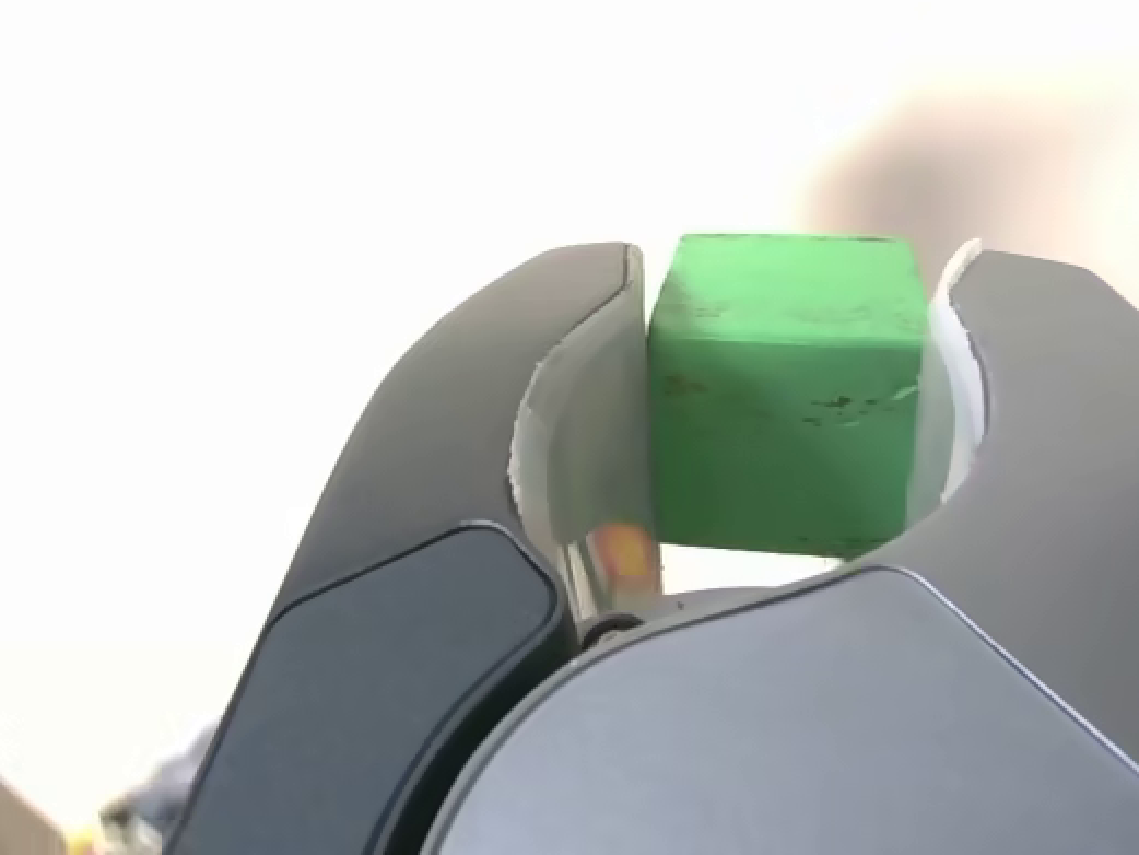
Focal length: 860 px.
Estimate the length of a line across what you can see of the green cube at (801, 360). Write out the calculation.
Actual size ≈ 5.0 cm
Edge pixels: (801, 235), (801, 554)
Size in the image = 554 - 235 = 319 px
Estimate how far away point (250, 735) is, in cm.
6.1
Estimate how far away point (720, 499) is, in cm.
12.3
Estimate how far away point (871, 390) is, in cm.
11.2
